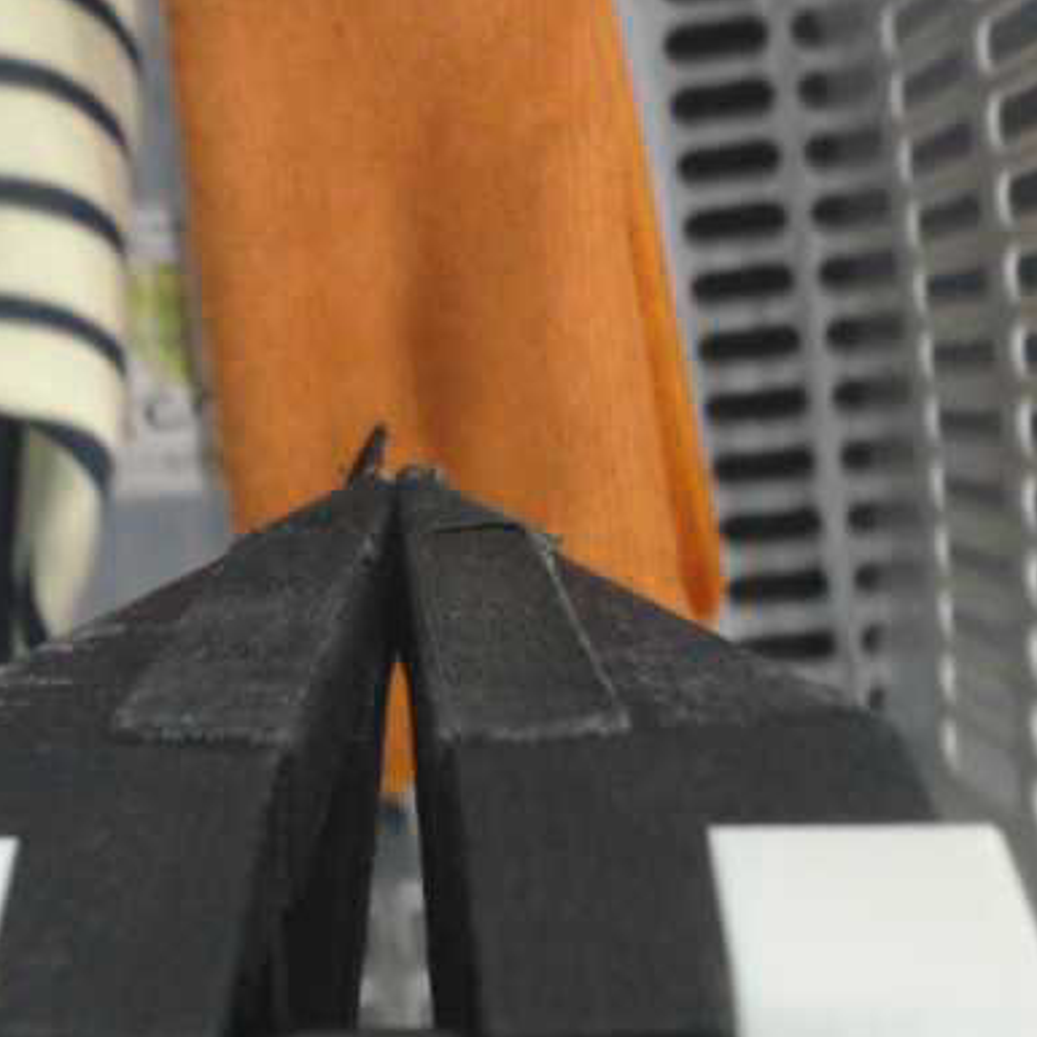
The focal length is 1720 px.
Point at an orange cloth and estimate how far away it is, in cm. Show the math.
Location: (418, 206)
Opposite edges: (204, 311), (660, 230)
Apparent size = sqrt((660 - 204)^2 + (311 - 230)^2) = 463 px
True size: about 7.9 cm
Depth = focal length * true size / apparent size = 1720 * 7.9 / 463 = 29.3 cm
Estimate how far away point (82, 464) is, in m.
0.263
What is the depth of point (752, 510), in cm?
38.7
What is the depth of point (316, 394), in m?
0.283
